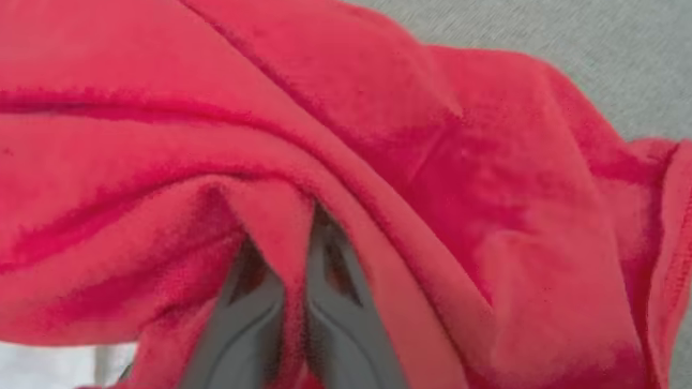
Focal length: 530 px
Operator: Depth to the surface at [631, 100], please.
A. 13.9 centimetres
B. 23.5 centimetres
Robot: B
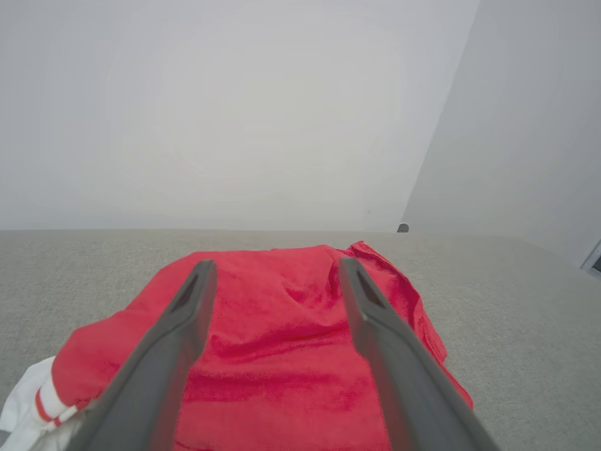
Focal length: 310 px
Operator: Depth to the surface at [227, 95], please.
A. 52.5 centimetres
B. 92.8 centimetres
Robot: A
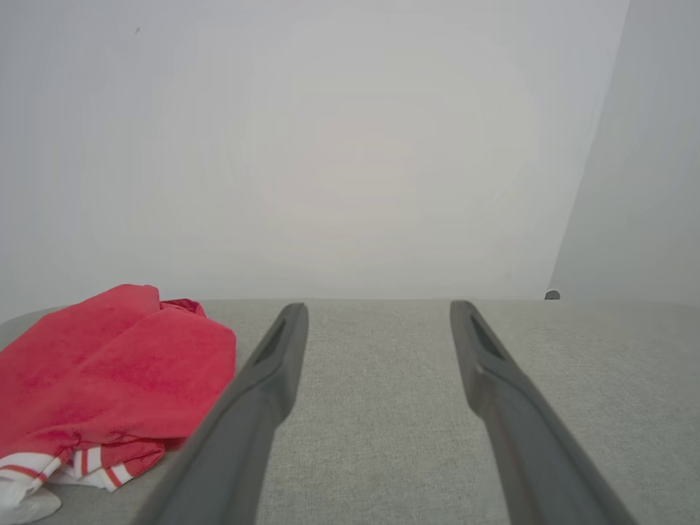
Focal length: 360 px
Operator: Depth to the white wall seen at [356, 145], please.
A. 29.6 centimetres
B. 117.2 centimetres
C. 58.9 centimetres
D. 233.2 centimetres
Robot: C
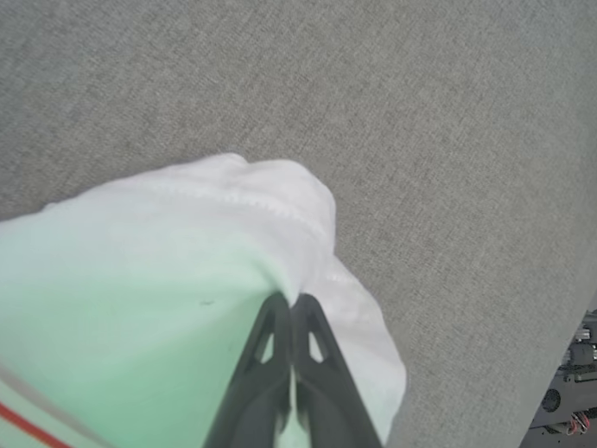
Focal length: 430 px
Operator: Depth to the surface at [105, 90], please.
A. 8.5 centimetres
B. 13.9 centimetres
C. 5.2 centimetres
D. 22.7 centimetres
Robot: B
